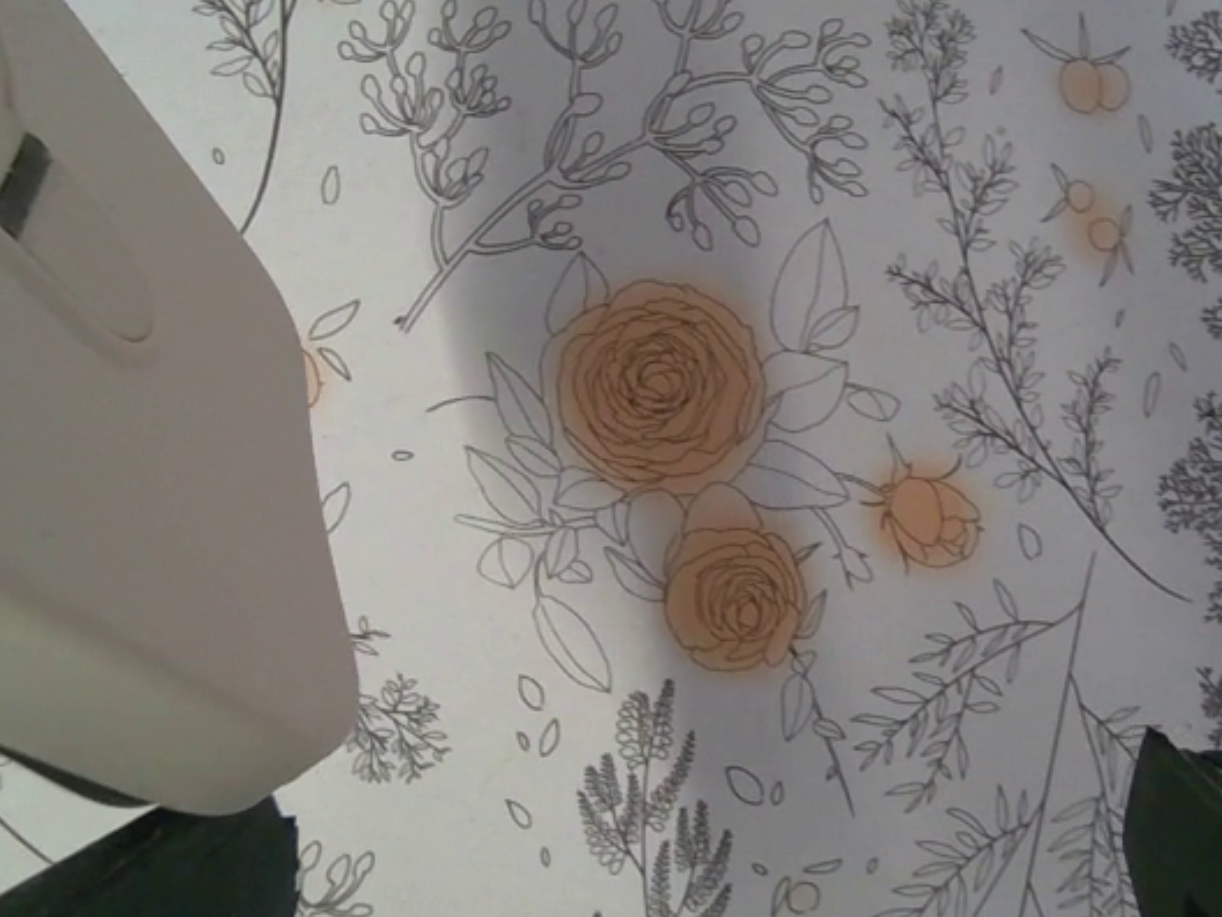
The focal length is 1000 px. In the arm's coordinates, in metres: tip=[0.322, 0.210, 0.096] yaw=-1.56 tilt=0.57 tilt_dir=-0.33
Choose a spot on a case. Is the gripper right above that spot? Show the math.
Case: pixel (5, 411)
Spot straight below the gripper: (643, 695)
Error right in the image: about -0.056 m
Error up in the image: about 0.036 m
Image right, in the arm's axes = (cos(yaw), sin(yaw)) = (cos(-1.56), sin(-1.56)) = (0.011, -1.000)
Image up, in the arm's axes = (-sin(yaw), cos(yaw)) = (1.000, 0.011)
Move = error right * image right + error up * image up = -0.056 * (0.011, -1.000) + 0.036 * (1.000, 0.011) = (0.035, 0.056) m
New position = tip + move = (0.322, 0.210) + (0.035, 0.056) = (0.357, 0.266) m
Length of the move = sqrt(0.035^2 + 0.056^2) = 0.066 m
Lined up (within 0.02 m)? 0.066 >= 0.02, so no
